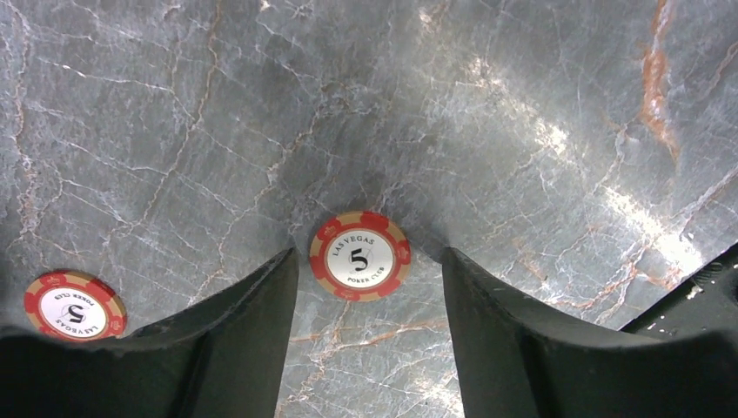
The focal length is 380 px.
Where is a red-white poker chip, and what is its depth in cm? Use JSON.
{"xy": [359, 248], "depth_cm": 14.8}
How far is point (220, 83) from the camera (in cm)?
12.5
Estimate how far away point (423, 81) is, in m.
0.12
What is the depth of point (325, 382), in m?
0.18
